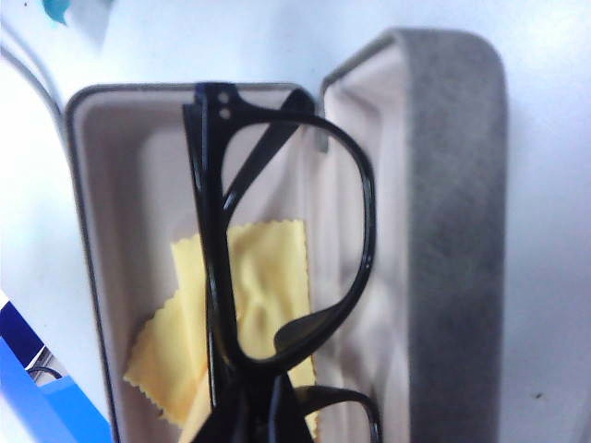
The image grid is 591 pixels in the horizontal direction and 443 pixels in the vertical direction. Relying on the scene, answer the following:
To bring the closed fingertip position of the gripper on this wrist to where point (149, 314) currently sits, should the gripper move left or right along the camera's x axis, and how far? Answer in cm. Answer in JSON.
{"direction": "left", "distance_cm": 4.8}

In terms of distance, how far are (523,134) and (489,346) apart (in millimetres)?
59

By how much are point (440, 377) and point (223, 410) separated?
0.224 feet

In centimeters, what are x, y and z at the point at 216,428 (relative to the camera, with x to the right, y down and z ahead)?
(-1.6, 3.9, 7.8)

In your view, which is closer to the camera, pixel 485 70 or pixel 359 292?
pixel 485 70

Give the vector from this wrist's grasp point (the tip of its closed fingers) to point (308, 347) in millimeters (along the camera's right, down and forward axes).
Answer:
(11, -1, 25)

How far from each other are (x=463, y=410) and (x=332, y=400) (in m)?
0.038

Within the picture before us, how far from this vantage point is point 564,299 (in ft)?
0.322

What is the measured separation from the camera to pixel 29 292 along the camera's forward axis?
242 millimetres

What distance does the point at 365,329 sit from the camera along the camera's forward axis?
0.131 metres

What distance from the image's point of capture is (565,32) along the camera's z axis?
88 mm

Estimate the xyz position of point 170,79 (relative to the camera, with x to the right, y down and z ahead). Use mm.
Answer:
(-47, -51, 152)

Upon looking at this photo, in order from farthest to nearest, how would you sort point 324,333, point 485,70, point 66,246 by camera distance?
point 66,246, point 324,333, point 485,70

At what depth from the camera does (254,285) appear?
0.138 m

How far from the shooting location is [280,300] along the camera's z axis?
0.139 meters

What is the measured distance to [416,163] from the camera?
0.112 metres

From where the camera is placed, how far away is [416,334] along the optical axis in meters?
0.119

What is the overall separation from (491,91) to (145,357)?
13.8 cm

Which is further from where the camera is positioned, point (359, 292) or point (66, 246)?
point (66, 246)

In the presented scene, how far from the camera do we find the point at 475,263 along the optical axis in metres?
0.115

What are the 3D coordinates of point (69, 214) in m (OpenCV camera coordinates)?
(-0.112, -0.003, 0.204)

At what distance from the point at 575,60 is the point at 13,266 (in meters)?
0.282

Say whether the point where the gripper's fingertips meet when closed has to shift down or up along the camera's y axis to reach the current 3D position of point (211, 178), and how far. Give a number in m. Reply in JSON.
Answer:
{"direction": "up", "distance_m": 0.047}

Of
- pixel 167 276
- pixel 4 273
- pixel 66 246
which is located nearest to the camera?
pixel 167 276

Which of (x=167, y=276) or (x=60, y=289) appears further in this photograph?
(x=60, y=289)

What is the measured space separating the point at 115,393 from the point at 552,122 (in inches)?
6.25

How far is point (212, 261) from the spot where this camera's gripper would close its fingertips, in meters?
0.030
